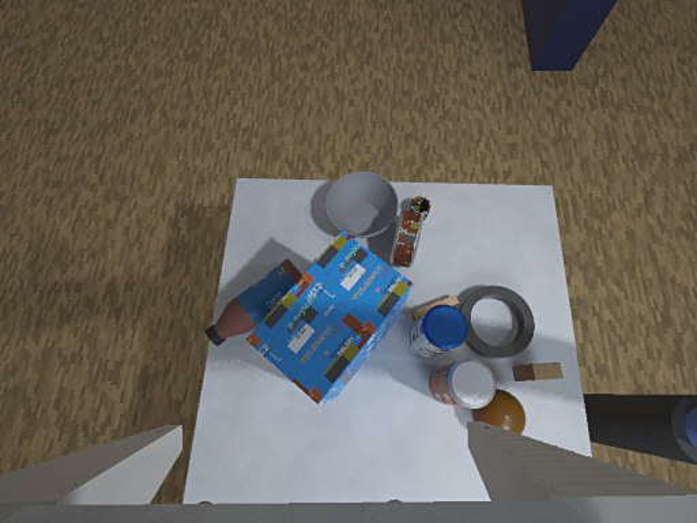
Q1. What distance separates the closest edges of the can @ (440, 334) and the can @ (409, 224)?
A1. 8 cm

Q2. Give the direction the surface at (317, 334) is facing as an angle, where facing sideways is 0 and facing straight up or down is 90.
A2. 90°

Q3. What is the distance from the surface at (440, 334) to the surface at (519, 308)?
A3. 19 cm

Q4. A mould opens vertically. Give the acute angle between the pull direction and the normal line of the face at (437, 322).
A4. 0°

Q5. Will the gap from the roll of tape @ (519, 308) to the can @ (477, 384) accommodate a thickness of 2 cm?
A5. yes

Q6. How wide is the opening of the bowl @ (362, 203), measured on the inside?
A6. 11 cm

